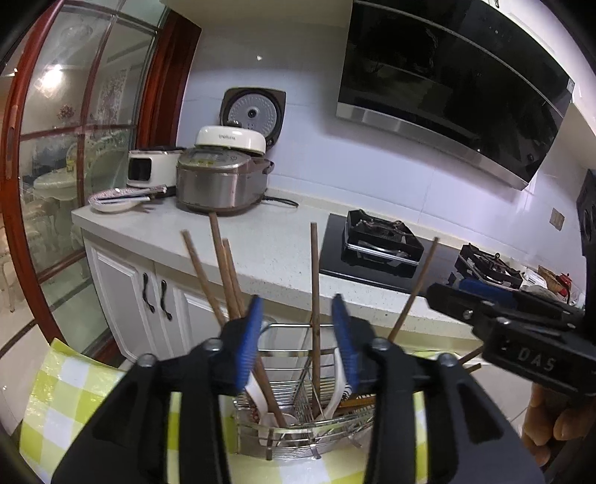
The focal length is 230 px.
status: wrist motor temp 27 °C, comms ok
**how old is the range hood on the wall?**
Can't tell its age from the photo.

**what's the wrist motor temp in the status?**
It's 27 °C.

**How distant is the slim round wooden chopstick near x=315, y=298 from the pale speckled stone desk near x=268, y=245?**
33.5 centimetres.

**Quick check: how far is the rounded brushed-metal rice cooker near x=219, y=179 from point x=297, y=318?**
39.7 centimetres.

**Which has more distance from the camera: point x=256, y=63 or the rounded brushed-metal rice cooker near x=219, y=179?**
Point x=256, y=63.

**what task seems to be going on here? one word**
Grasping

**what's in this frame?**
A kitchen seen past a black gripper with blue fingertips, with a wire basket of utensils on a checked cloth in front and a counter with appliances and a gas stove behind.

